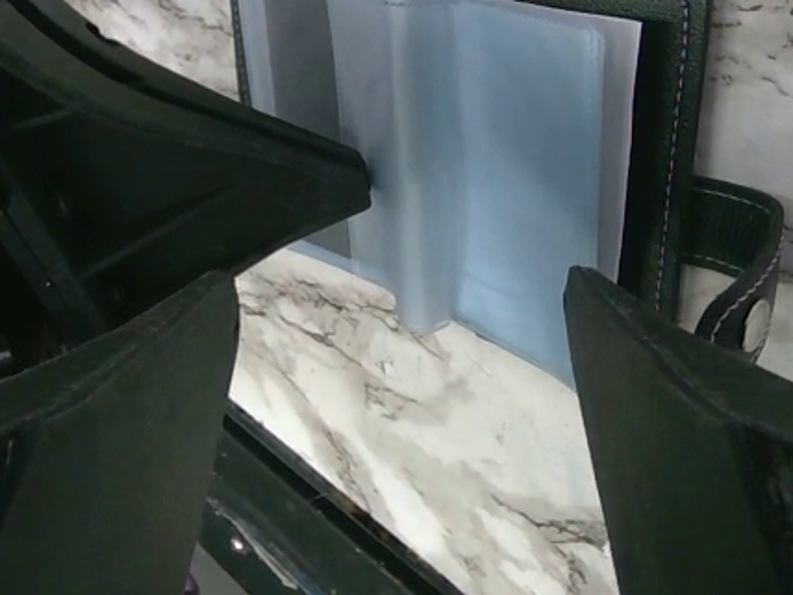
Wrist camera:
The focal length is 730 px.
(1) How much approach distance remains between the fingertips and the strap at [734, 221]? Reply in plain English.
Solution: Approx. 1.3 centimetres.
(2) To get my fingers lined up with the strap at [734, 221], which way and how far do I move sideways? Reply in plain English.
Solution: Something like 7.1 centimetres to the right.
